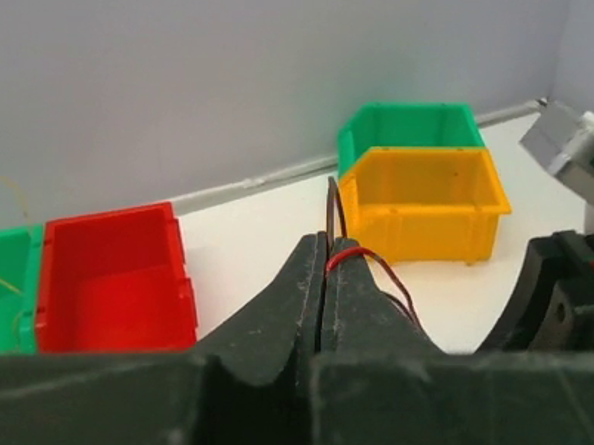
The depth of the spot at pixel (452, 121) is thirty inches.
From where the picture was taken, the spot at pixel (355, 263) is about five inches away.
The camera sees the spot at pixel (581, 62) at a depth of thirty-five inches.
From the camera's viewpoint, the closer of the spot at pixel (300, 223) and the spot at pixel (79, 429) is the spot at pixel (79, 429).
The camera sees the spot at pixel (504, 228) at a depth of twenty-seven inches.
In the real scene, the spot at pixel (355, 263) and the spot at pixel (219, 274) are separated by twenty-one inches, point to point.
